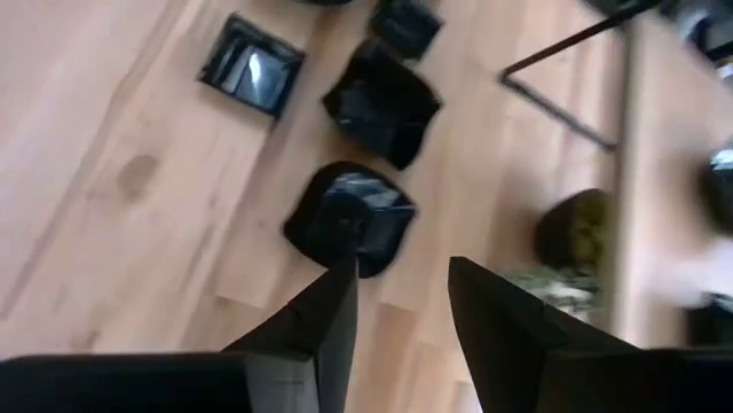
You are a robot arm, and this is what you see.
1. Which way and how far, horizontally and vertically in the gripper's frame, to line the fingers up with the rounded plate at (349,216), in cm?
Move 2.8 centimeters to the left and 4.8 centimeters down.
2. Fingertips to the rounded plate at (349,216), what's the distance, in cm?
About 17.1 centimeters from the rounded plate at (349,216).
